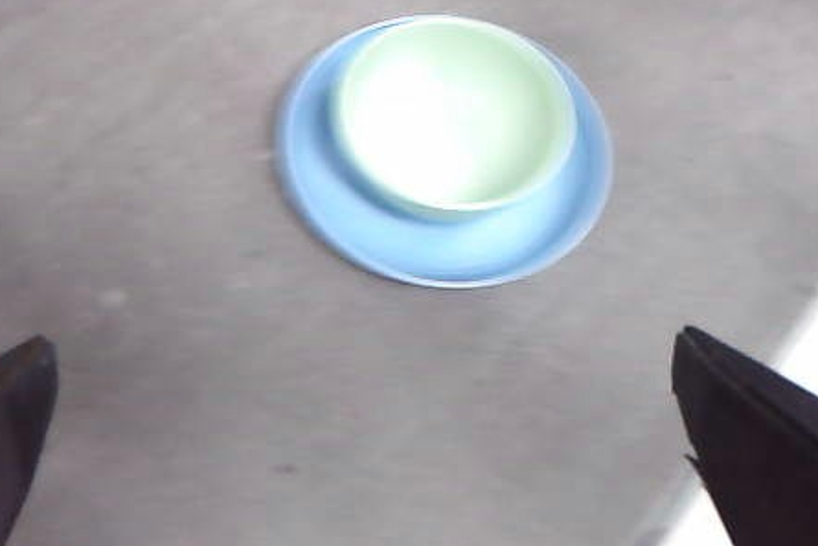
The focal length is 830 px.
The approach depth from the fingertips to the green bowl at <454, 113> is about 416 mm.
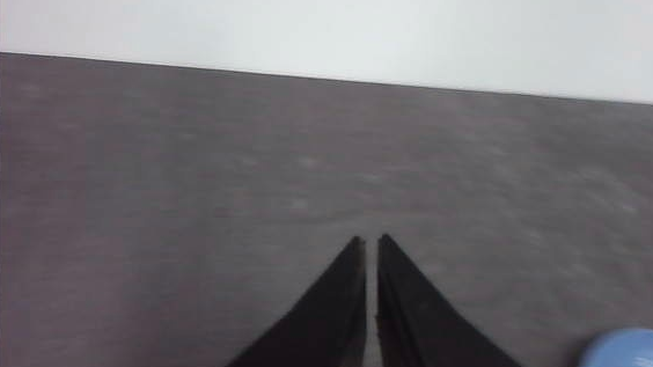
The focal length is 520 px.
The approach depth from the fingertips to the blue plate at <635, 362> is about 255 mm.
